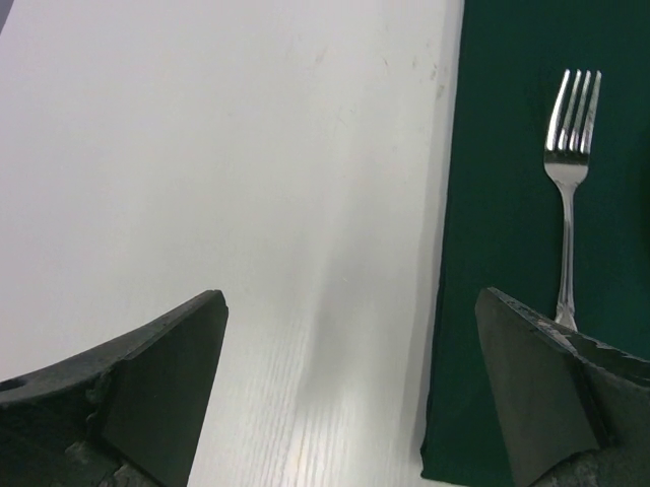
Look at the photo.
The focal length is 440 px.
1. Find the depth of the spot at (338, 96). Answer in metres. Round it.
0.30 meters
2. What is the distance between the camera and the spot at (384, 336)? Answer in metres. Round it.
0.25 meters
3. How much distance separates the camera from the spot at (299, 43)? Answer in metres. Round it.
0.31 meters
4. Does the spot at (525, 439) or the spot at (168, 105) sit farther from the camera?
the spot at (168, 105)
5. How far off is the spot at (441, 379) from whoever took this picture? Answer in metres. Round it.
0.23 meters
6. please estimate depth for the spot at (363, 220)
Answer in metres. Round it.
0.27 meters
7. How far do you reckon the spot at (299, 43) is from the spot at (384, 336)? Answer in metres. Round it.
0.21 meters
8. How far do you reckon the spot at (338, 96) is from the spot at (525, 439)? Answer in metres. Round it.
0.25 meters
